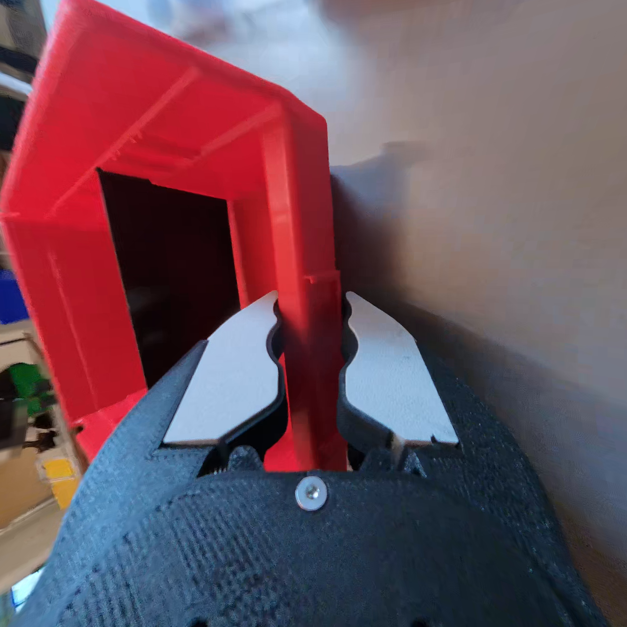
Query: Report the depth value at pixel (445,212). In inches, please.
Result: ~4.5 in
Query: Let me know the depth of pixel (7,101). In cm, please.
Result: ~103.9 cm
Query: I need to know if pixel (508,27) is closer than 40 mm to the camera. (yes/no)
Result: No
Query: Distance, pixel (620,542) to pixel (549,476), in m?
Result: ~0.028 m
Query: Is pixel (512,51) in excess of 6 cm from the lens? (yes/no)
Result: Yes
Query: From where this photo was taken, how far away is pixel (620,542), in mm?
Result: ~101 mm
